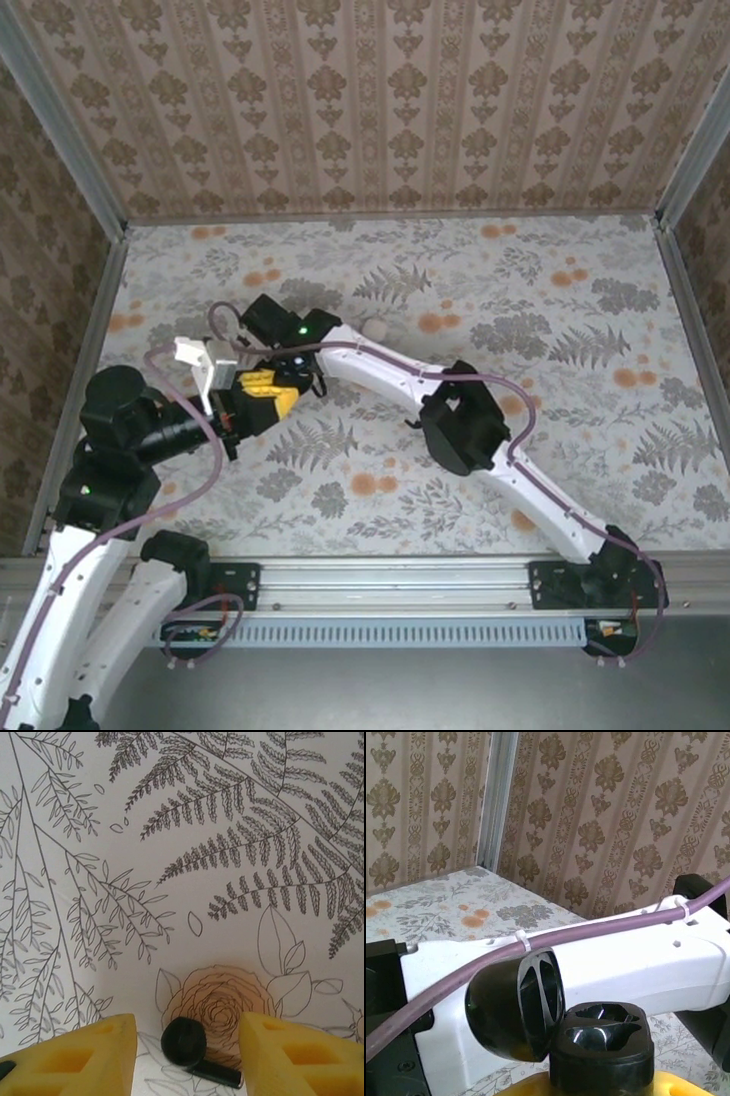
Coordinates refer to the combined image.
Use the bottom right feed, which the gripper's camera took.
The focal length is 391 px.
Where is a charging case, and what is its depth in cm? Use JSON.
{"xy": [599, 1060], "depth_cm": 6.6}
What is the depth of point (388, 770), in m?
0.675
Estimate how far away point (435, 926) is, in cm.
69.3
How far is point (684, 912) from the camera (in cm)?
22.6
